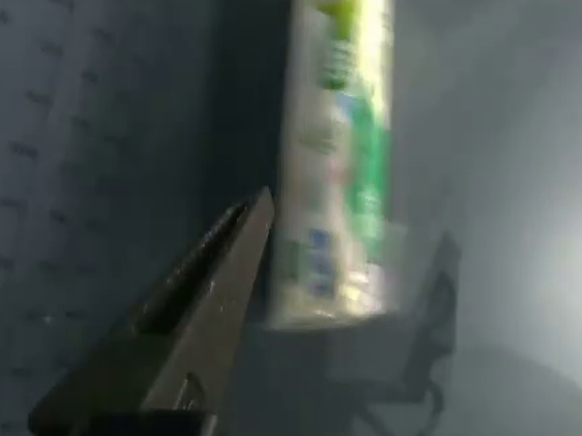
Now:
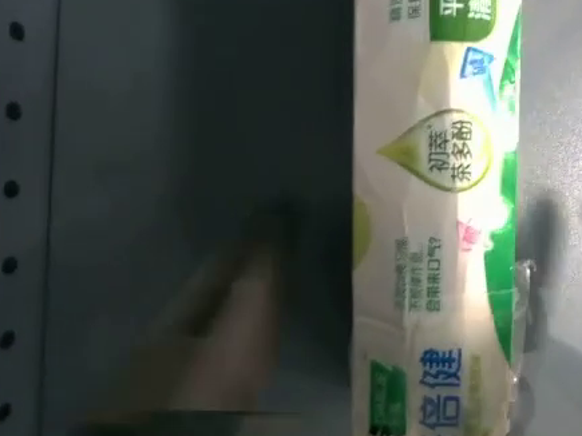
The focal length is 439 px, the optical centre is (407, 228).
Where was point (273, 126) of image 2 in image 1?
[260, 150]
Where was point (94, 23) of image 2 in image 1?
[166, 95]
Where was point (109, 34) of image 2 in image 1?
[173, 100]
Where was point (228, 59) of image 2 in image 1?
[237, 114]
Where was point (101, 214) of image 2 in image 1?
[155, 197]
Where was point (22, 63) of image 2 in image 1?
[125, 114]
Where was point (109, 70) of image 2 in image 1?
[170, 119]
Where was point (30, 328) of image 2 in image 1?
[104, 260]
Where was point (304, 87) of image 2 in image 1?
[279, 129]
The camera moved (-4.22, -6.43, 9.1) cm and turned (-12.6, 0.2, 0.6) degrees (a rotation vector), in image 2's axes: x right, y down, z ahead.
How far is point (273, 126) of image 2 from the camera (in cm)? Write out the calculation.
Match in image 1: (260, 150)
Lens distortion: small
With the camera's turn undone = (260, 150) rotated by (12.6, -0.2, -0.6) degrees = (247, 46)
Parallax in y = 46 - 126 = -80 px
Pixels from centre = 46 - 228 = -182 px
Depth = (focal length · move down - pixels from centre · move ahead) / parallax = (439 · (-6.43) - (-182) · 9.1) / (-80) = (-2822.77 - (-1656.2)) / (-80) = -1166.57 / (-80) = 14.6 cm
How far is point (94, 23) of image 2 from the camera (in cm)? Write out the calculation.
Match in image 1: (166, 95)
Lens distortion: small
With the camera's turn undone = (166, 95) rotated by (12.6, -0.2, -0.6) degrees = (138, -17)
Parallax in x = 138 - 94 = 44 px
Pixels from centre = 138 - 407 = -269 px
Depth = (focal length · move right - pixels from centre · move ahead) / parallax = (439 · (-4.22) - (-269) · 9.1) / 44 = (-1852.58 - (-2447.9)) / 44 = 595.32 / 44 = 13.5 cm
